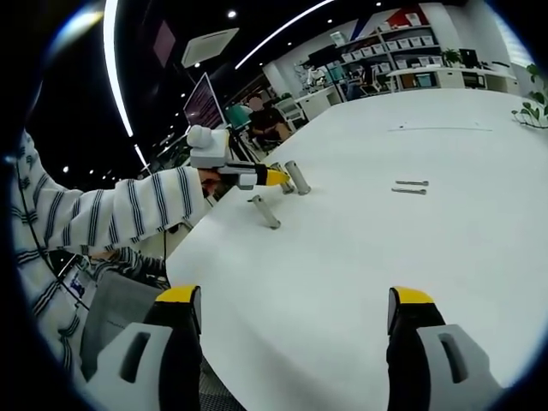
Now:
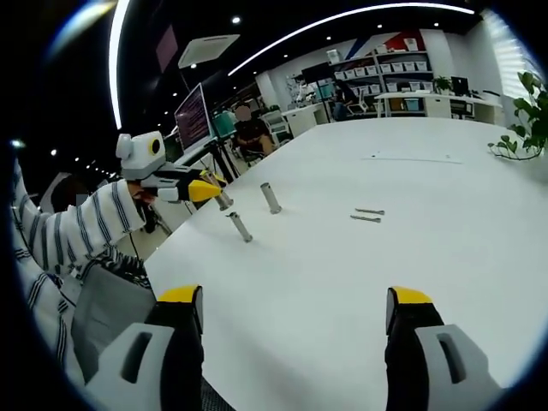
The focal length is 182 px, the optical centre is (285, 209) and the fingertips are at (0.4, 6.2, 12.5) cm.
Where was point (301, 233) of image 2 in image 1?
[337, 213]
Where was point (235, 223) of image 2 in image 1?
[260, 207]
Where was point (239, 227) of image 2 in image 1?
[264, 212]
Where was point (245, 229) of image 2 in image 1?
[271, 215]
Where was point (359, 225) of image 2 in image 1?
[401, 198]
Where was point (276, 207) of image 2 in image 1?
[305, 188]
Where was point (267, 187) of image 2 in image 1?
[293, 165]
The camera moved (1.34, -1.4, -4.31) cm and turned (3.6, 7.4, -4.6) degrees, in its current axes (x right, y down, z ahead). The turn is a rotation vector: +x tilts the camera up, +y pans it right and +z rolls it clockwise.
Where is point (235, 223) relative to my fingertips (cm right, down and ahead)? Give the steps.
In image 1: (260, 207)
Lens distortion: small
Without the rotation = (260, 207) rotated by (-3.6, -7.4, 4.6) degrees = (235, 216)
Parallax in y = 216 − 223 = -7 px, too small to triangulate
Depth ≈ 31.2 cm
Right of the camera = (x − centre x) × depth / focal length = (235 − 285) × 31.2 / 182 = -8.6 cm
Down from the camera = (y − centre y) × depth / focal length = (223 − 209) × 31.2 / 182 = 2.4 cm
Offset = (right, down, depth) − fingertips = (-8.6, 2.4, 31.2) − (0.4, 6.2, 12.5) = (-9.0, -3.8, 18.7) cm
Would the fingertips close on that exact spot? no
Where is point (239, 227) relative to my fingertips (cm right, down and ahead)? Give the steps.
In image 1: (264, 212)
Lens distortion: small
Without the rotation = (264, 212) rotated by (-3.6, -7.4, 4.6) degrees = (239, 221)
Parallax in y = 221 − 227 = -6 px, too small to triangulate
Depth ≈ 31.8 cm
Right of the camera ≈ -8.2 cm
Down from the camera ≈ 3.2 cm
Offset = (right, down, depth) − fingertips = (-8.2, 3.2, 31.8) − (0.4, 6.2, 12.5) = (-8.6, -3.0, 19.3) cm
Would the fingertips close on that exact spot? no
